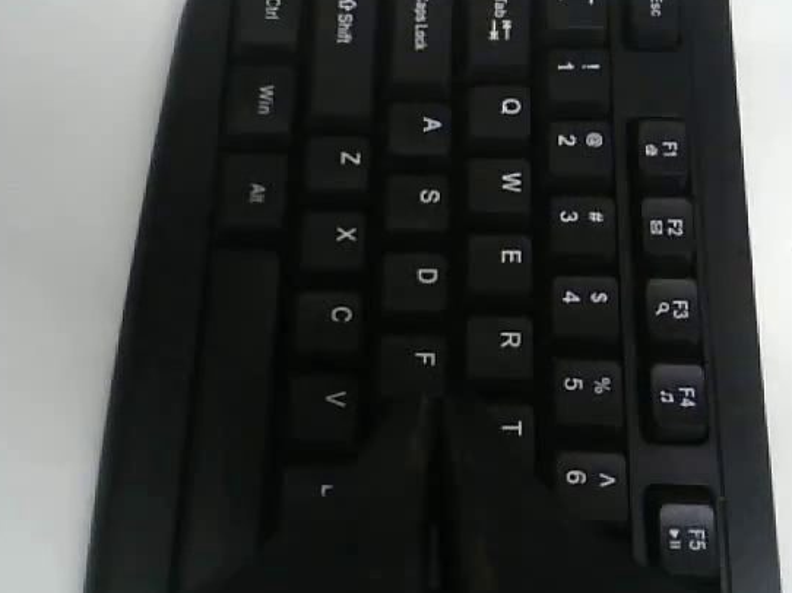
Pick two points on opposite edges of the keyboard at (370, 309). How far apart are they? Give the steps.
Physical span ≈ 14.3 cm
Edge pixels: (125, 313), (753, 303)
Span in the image = √((753 − 125)² + (313 − 303)²) = 628 px
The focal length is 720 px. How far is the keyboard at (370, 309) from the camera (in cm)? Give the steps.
Distance = focal length × physical span / span in the image = 720 × 14.3 / 628 = 16.4 cm
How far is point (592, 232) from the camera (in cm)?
16.3
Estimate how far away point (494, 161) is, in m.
0.17
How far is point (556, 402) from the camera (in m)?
0.15
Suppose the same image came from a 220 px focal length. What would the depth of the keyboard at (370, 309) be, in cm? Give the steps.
Distance = focal length × physical span / span in the image = 220 × 14.3 / 628 = 5.0 cm
